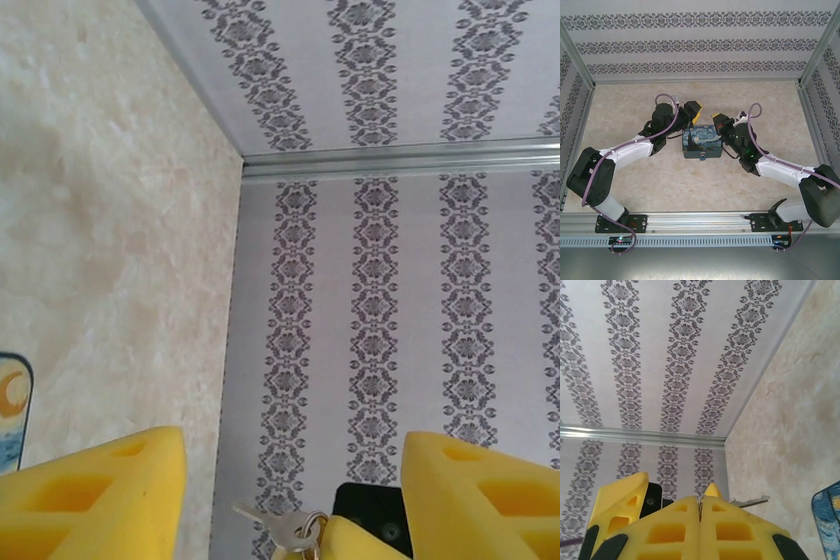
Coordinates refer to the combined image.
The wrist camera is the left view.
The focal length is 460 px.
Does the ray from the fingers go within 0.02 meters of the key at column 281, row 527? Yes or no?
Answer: No
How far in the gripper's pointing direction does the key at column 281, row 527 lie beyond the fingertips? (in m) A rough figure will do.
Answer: 0.02 meters
